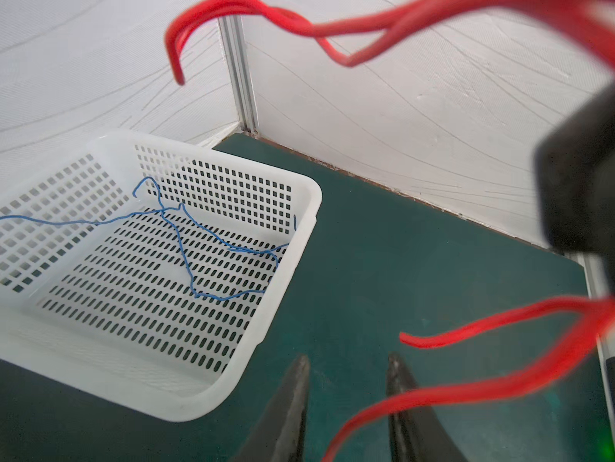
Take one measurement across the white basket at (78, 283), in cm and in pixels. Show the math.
Actual span ≈ 29.4 cm
Edges: (87, 391), (173, 141)
Span in pixels = √((173 − 87)² + (391 − 141)²) = 264 px
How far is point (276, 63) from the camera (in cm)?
52.4
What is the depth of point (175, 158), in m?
0.377
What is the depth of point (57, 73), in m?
0.320
